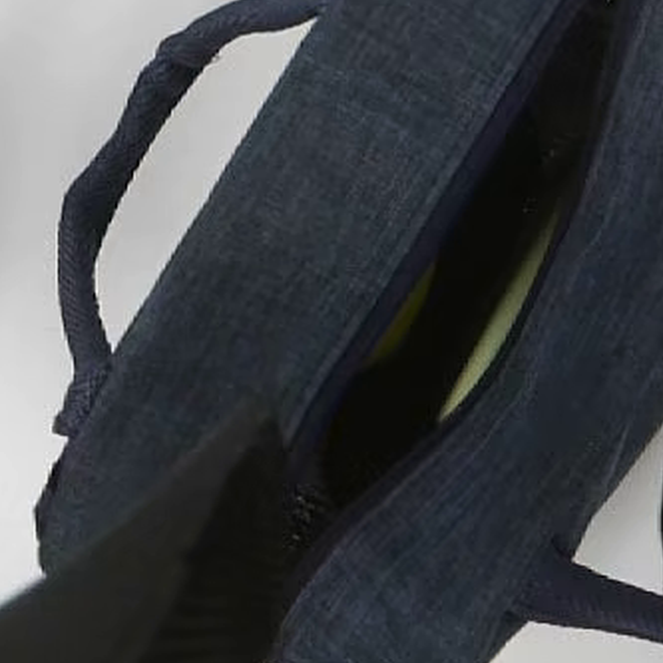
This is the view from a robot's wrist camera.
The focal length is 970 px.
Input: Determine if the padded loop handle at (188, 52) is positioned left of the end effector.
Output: yes
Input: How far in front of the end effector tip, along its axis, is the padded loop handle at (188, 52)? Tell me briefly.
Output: 21.1 cm or so.
